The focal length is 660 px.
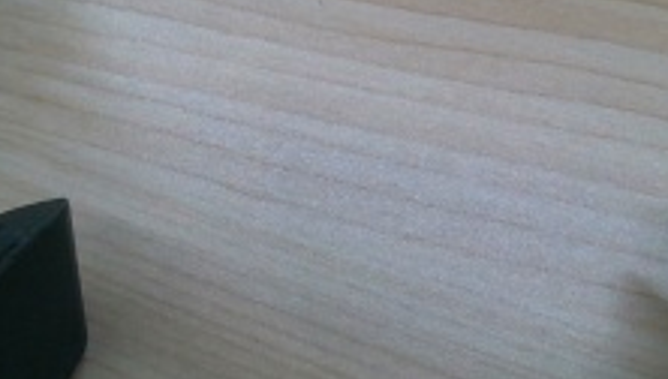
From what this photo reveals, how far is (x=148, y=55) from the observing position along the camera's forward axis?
0.131 metres

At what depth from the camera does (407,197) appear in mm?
119

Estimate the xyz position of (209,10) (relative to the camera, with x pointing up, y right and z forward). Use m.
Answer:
(0.037, -0.026, 0.135)

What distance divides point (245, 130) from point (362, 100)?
0.076ft

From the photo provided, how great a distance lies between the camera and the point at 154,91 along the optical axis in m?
0.128

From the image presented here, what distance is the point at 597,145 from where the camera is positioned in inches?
4.80

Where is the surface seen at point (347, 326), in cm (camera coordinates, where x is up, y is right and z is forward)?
(-2.3, 0.2, 11.0)

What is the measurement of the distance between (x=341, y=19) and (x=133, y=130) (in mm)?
47

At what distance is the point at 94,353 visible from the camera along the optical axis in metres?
0.108

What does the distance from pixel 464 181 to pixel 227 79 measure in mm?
50

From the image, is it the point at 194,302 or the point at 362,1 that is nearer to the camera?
the point at 194,302

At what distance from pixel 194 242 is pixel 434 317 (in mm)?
44

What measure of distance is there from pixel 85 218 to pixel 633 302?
9.7cm

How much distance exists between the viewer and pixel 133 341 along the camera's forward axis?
109mm

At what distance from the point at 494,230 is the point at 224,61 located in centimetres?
6.2

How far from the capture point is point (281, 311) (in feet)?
0.364

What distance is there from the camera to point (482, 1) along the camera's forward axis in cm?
13.5

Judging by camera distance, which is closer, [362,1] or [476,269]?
[476,269]

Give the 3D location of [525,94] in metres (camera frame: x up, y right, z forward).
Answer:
(0.018, 0.037, 0.126)

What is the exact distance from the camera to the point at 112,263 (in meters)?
0.114

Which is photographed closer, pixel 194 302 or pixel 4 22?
pixel 194 302
